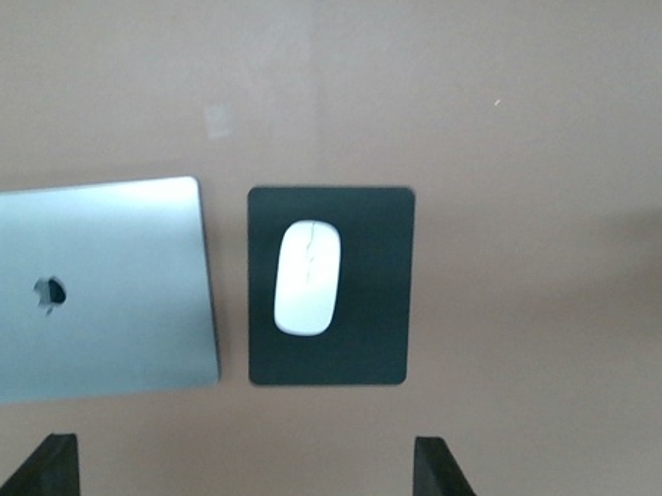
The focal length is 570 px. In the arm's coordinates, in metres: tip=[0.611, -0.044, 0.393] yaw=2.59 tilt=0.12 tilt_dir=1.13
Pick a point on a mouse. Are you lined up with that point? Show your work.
Mouse: pixel (310, 254)
Spot straight below the gripper: (267, 213)
Gap right in the picture ≈ 0.042 m
Gap up in the picture ≈ -0.041 m
Picture right, in the arm's axes = (cos(yaw), sin(yaw)) = (cos(2.59), sin(2.59)) = (-0.852, 0.524)
Picture up, in the arm's axes = (-sin(yaw), cos(yaw)) = (-0.524, -0.852)
Move = gap right × picture right + gap up × picture up = 0.042 × (-0.852, 0.524) + (-0.041) × (-0.524, -0.852) = (-0.014, 0.057) m
Goal = tip + move = (0.611, -0.044) + (-0.014, 0.057) = (0.597, 0.013) m
Length of the move = √((-0.014)² + 0.057²) = 0.059 m
Lined up (within 0.02 m)? 0.059 ≥ 0.02, so no
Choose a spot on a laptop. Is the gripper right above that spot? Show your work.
Laptop: pixel (62, 291)
Spot straight below the gripper: (267, 213)
Gap right in the picture ≈ -0.201 m
Gap up in the picture ≈ -0.071 m
Picture right, in the arm's axes = (cos(yaw), sin(yaw)) = (cos(2.59), sin(2.59)) = (-0.852, 0.524)
Picture up, in the arm's axes = (-sin(yaw), cos(yaw)) = (-0.524, -0.852)
Move = gap right × picture right + gap up × picture up = -0.201 × (-0.852, 0.524) + (-0.071) × (-0.524, -0.852) = (0.208, -0.045) m
Goal = tip + move = (0.611, -0.044) + (0.208, -0.045) = (0.819, -0.089) m
Length of the move = √(0.208² + (-0.045)²) = 0.213 m
Lined up (within 0.02 m)? 0.213 ≥ 0.02, so no
